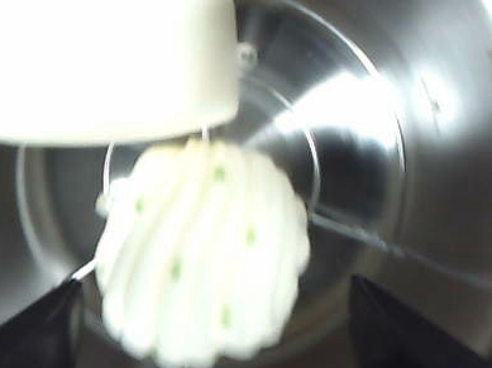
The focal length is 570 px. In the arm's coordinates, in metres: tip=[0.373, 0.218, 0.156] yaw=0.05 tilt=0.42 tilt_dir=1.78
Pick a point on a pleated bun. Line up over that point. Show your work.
Pleated bun: pixel (202, 253)
Going straight down, the gripper lands at: (220, 293)
Gap right in the image ≈ -0.005 m
Gap up in the image ≈ 0.009 m
Image right, in the arm's axes = (cos(yaw), sin(yaw)) = (cos(0.05), sin(0.05)) = (0.999, 0.050)
Image up, in the arm's axes = (-sin(yaw), cos(yaw)) = (-0.050, 0.999)
Move = gap right * image right + gap up * image up = -0.005 * (0.999, 0.050) + 0.009 * (-0.050, 0.999) = (-0.005, 0.009) m
Goal = tip + move = (0.373, 0.218) + (-0.005, 0.009) = (0.368, 0.227) m
Length of the move = sqrt((-0.005)^2 + 0.009^2) = 0.010 m
Lined up before the move (within 0.02 m)? 0.010 < 0.02, so yes
